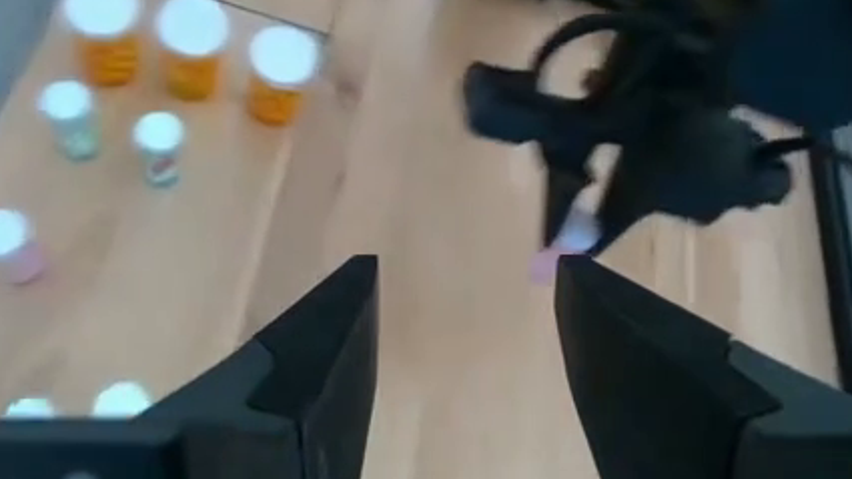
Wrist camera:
Aligning the TCP with the white cap at [103, 3] requires a shift to the left.
Measured at the fingertips, my distance to the small bottle at [67, 101] is 35 centimeters.
Along where the gripper points, the separation between its tips and the white cap at [103, 3] is 33 centimeters.
To face the white cap at [103, 3] head-on, the arm should shift in its camera frame up.
